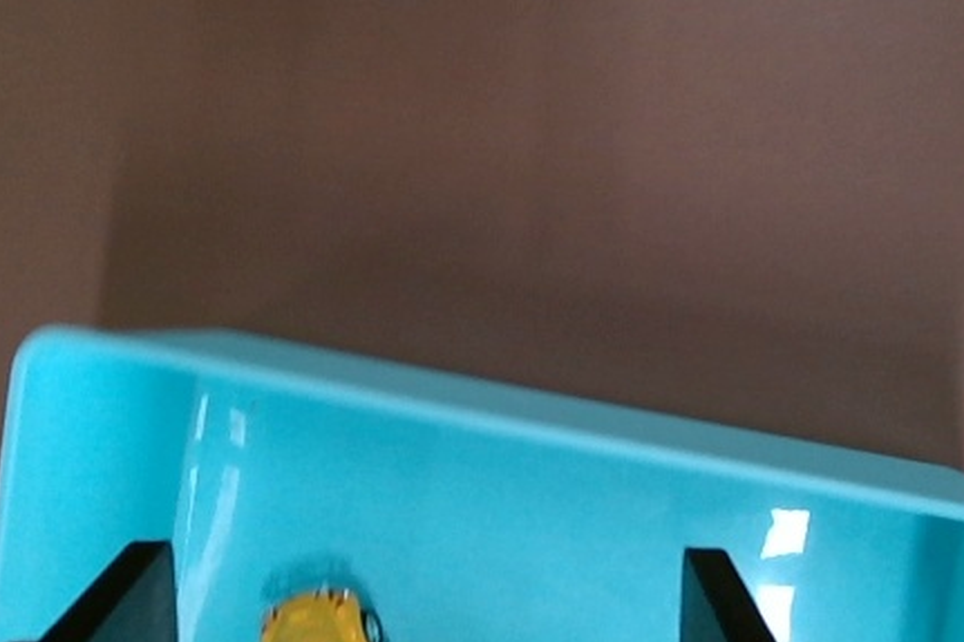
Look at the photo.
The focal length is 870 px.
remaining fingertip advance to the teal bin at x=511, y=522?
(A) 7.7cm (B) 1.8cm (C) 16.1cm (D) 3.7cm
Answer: (C)
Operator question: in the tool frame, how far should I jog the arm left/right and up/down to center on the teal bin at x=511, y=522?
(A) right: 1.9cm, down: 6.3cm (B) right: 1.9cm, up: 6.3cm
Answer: (A)
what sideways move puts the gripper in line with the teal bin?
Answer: right: 1.9cm
